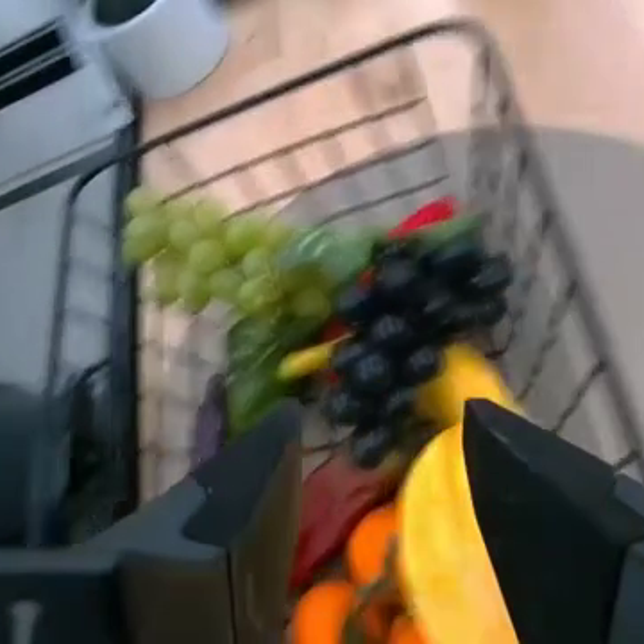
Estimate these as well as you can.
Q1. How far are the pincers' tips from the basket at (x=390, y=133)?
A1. 33.6 cm

